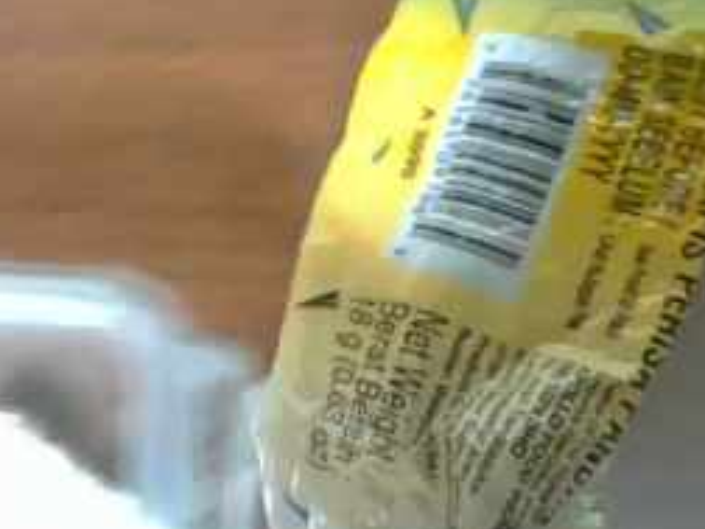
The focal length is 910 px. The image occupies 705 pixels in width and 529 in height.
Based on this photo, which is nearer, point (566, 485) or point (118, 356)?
point (566, 485)

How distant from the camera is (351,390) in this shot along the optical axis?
109mm

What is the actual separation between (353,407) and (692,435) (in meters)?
0.183

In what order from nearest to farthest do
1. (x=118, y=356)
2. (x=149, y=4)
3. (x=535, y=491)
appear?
(x=535, y=491), (x=118, y=356), (x=149, y=4)

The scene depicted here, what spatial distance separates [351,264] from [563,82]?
0.034m

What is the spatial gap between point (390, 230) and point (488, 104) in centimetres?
1.9

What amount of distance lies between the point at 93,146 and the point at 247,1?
0.071m

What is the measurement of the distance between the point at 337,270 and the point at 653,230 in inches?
1.54

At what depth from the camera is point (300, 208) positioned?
0.298m

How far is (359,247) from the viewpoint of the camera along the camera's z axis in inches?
4.48

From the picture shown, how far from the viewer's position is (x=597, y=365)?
3.87 inches

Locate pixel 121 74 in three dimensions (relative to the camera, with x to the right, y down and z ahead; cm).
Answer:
(-7.7, -6.5, 32.1)

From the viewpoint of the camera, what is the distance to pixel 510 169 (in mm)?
105

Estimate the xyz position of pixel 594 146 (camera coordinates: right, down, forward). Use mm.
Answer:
(28, -13, 101)

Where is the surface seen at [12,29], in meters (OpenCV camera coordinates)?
(-0.117, -0.082, 0.334)

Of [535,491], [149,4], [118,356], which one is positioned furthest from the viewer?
[149,4]

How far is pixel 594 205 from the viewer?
100 millimetres

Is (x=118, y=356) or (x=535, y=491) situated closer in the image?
(x=535, y=491)

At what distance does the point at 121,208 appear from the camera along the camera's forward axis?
31.3 cm

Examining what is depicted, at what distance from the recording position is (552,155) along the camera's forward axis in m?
0.103

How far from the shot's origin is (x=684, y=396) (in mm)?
260

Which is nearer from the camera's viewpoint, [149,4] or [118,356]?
[118,356]
